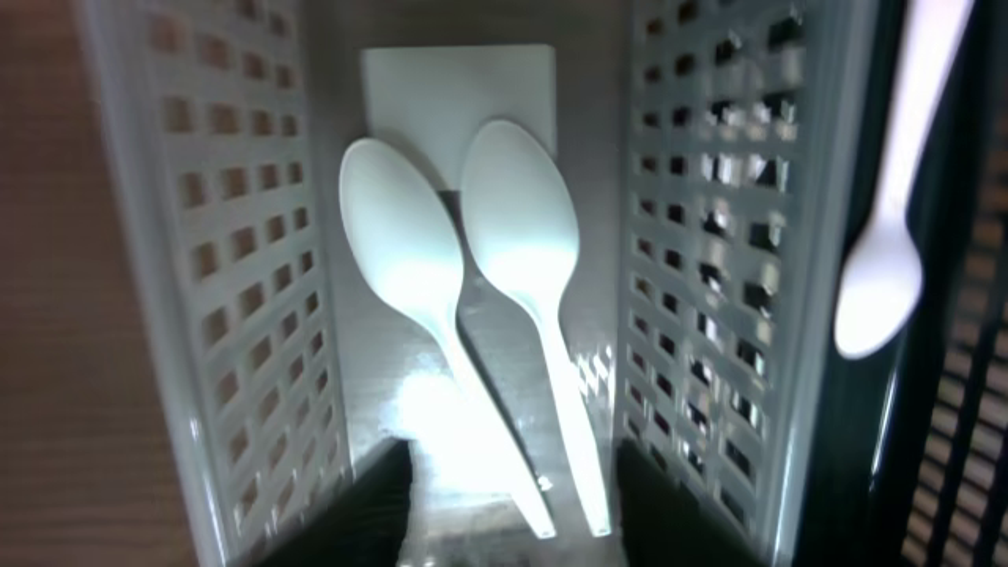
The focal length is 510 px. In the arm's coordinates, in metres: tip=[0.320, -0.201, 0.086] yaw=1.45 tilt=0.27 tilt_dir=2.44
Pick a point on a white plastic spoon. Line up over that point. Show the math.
White plastic spoon: at (884, 277)
Where the gripper would land: (467, 318)
Gap right in the picture ≈ 0.159 m
Gap up in the picture ≈ 0.013 m
Picture right, in the arm's axes = (cos(yaw), sin(yaw)) = (cos(1.45), sin(1.45)) = (0.121, 0.993)
Picture up, in the arm's axes = (-sin(yaw), cos(yaw)) = (-0.993, 0.121)
Move = gap right × picture right + gap up × picture up = 0.159 × (0.121, 0.993) + 0.013 × (-0.993, 0.121) = (0.006, 0.159) m
New position = tip + move = (0.320, -0.201) + (0.006, 0.159) = (0.326, -0.042) m
Distance to move = √(0.006² + 0.159²) = 0.159 m
Lined up to begin with (within 0.02 m)? 0.159 ≥ 0.02, so no
